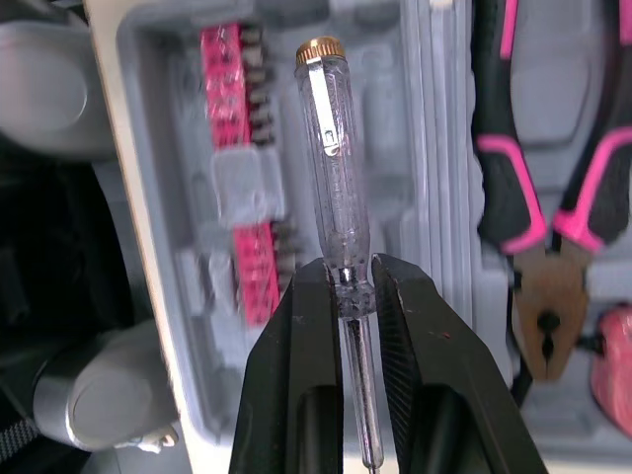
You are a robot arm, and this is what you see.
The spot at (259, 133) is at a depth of 157 mm.
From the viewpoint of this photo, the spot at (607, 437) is 155 mm away.
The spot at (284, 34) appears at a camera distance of 152 mm.
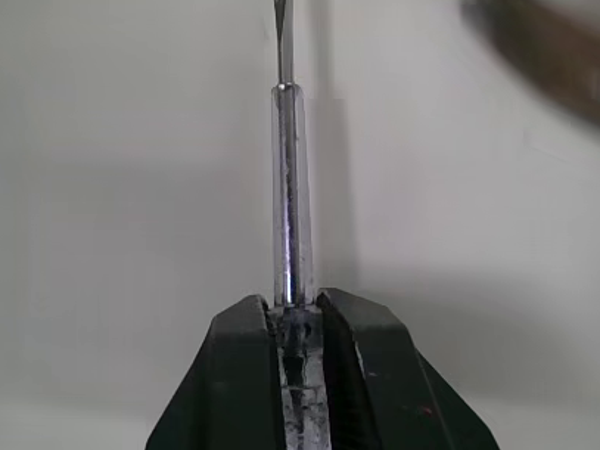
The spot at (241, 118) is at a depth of 111 mm.
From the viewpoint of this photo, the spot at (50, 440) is 113 mm away.
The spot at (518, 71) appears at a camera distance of 107 mm.
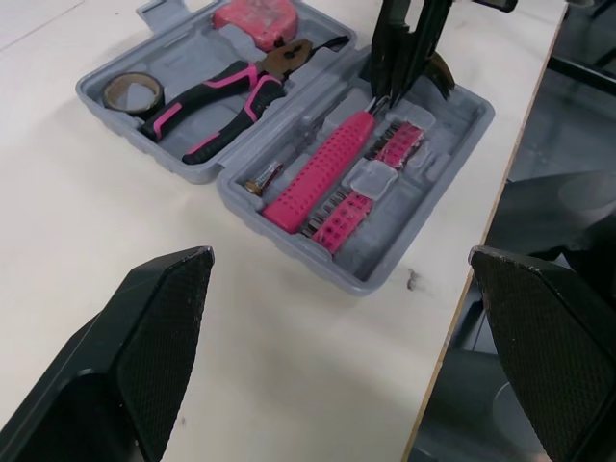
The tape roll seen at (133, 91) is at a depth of 273 mm.
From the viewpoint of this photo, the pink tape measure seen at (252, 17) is 318 mm away.
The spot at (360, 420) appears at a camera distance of 196 mm.
